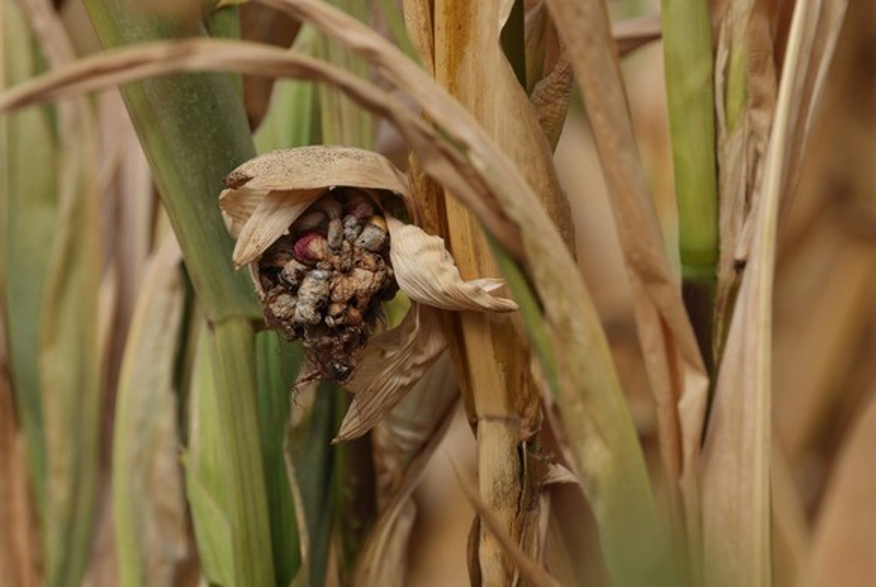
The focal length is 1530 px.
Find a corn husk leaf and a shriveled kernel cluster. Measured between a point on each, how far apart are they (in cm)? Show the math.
Corn husk leaf: at (295, 190), depth ≈ 53.4 cm
Shriveled kernel cluster: at (330, 280), depth ≈ 53.0 cm
Gap across the image ≈ 3.4 cm
Depth gap = 53.4 − 53.0 = 0.4 cm
Straight-line distance = √(gap across the image² + depth gap²) = √(3.4² + 0.4²) = 3.4 cm
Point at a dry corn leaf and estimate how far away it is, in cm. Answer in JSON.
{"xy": [404, 473], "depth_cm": 69.1}
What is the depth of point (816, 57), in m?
0.537
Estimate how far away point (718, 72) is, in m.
0.549
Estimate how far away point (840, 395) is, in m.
0.552
